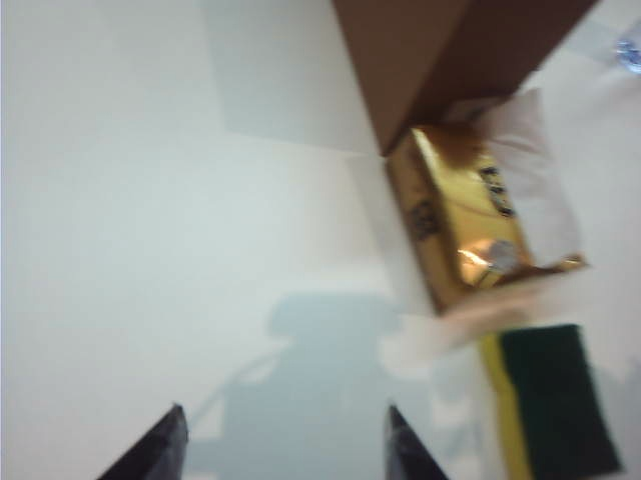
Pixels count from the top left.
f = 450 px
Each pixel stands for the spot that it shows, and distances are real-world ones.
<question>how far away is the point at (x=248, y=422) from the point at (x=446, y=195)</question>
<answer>7.7 in</answer>
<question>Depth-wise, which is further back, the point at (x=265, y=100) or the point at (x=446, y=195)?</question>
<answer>The point at (x=265, y=100)</answer>
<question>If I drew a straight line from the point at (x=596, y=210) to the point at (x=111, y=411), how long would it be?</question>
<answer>16.6 in</answer>
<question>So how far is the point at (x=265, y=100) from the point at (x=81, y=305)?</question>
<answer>8.2 in</answer>
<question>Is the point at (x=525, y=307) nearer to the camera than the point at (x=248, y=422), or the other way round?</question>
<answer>The point at (x=248, y=422)</answer>
